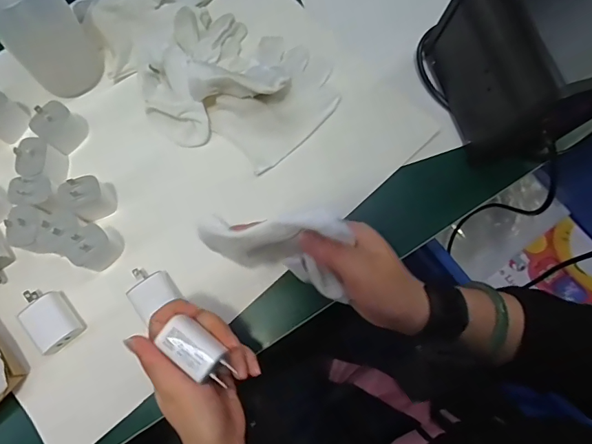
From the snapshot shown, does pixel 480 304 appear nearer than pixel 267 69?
Yes

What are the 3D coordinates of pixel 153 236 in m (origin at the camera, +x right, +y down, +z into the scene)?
(-0.166, 0.017, 0.473)

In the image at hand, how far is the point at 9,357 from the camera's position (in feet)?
1.239

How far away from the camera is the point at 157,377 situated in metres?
0.306

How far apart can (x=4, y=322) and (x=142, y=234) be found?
0.162m

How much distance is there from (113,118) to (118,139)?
24 mm

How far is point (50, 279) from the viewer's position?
420mm

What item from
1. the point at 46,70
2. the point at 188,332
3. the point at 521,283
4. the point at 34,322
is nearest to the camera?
the point at 188,332

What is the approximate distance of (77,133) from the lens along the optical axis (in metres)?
0.454

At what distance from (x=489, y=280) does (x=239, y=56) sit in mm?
645

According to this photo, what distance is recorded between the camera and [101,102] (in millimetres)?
464

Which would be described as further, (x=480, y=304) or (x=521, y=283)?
(x=521, y=283)

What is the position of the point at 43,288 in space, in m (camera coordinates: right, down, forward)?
(-0.262, 0.068, 0.417)

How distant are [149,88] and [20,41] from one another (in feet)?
0.418

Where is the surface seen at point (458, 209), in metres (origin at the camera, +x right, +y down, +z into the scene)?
(0.186, -0.014, 0.508)

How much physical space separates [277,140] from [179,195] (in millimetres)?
129

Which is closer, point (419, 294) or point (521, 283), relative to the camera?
point (419, 294)

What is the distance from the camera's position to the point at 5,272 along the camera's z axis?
416 mm

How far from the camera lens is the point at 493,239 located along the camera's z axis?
855 mm

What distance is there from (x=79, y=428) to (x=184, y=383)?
173 mm

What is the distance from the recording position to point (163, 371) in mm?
306

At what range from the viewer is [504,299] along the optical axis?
363 millimetres

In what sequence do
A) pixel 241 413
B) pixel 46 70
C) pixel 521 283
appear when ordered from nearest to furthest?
pixel 241 413 → pixel 46 70 → pixel 521 283
